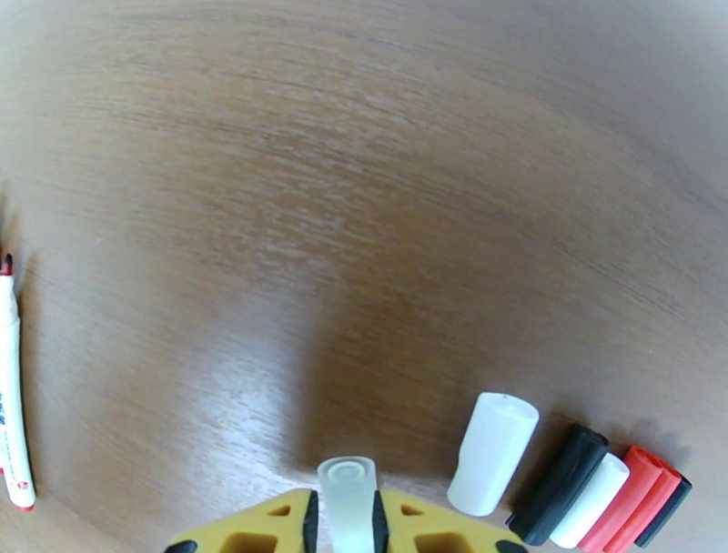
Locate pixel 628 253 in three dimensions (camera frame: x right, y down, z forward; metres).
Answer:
(0.079, -0.015, 0.089)

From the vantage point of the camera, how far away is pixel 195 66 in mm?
86

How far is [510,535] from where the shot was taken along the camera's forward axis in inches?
2.49

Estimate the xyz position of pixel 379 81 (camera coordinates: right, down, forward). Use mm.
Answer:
(6, -56, 85)

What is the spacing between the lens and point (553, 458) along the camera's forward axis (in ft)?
0.327

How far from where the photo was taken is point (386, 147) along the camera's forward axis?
88 mm

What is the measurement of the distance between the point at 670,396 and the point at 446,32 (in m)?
0.138

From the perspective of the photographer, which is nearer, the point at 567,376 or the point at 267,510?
the point at 267,510

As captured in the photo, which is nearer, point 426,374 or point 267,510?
point 267,510

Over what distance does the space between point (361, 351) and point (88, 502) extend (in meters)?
0.143

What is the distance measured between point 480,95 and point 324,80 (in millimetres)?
40

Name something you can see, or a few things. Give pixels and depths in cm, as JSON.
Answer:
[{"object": "pale cap", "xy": [346, 483], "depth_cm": 9.5}, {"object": "table", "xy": [365, 182], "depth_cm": 9.0}]

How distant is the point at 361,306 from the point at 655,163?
10.3 centimetres

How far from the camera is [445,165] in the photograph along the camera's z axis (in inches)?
3.48

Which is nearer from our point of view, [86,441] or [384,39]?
[384,39]

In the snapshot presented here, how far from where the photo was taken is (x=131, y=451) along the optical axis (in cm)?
10.9

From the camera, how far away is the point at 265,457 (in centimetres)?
10.5

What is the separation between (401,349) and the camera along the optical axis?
97 millimetres
